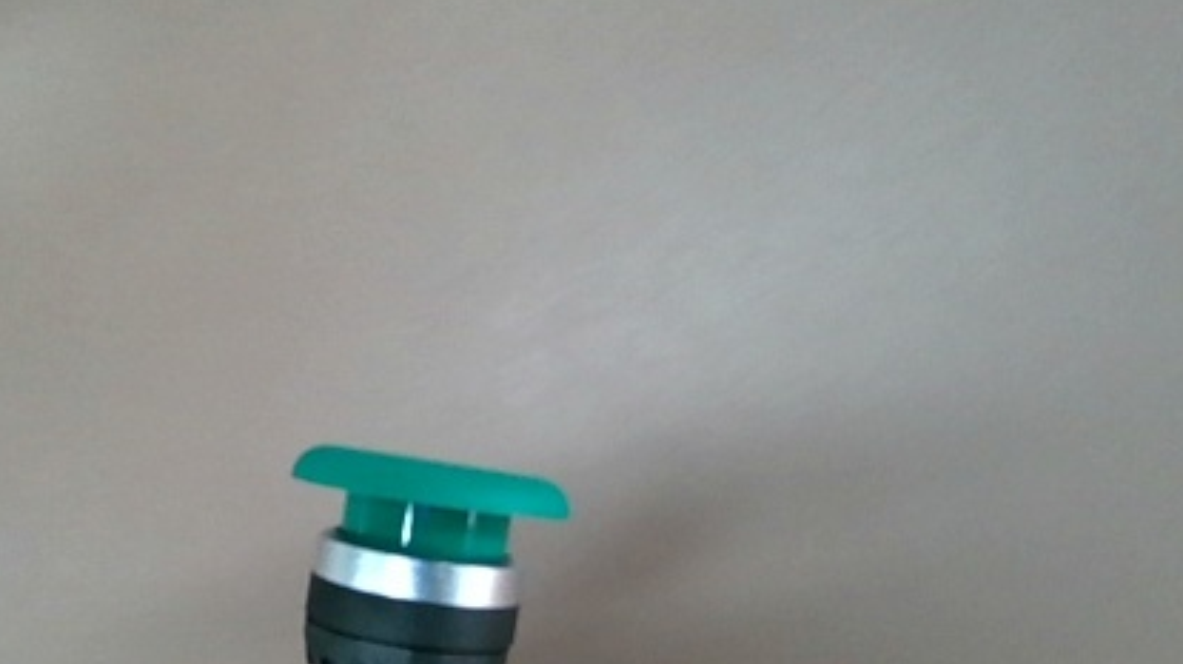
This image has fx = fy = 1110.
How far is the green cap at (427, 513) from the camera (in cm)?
14.2
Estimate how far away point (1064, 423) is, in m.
0.345
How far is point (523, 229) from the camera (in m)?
0.371
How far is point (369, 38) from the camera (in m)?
0.375
